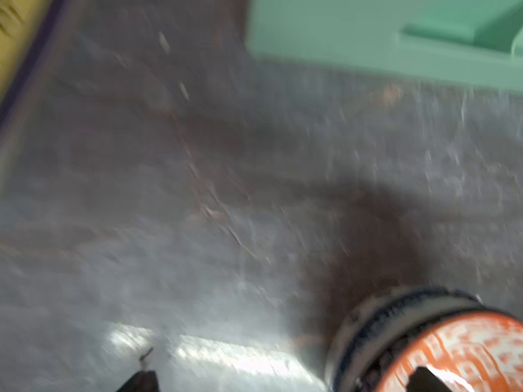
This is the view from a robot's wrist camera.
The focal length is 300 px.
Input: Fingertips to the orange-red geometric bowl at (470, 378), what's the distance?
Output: My estimate: 10.8 cm.
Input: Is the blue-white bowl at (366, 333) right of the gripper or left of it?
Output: Should be right.
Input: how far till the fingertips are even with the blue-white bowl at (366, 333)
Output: About 4.8 cm along the axis.
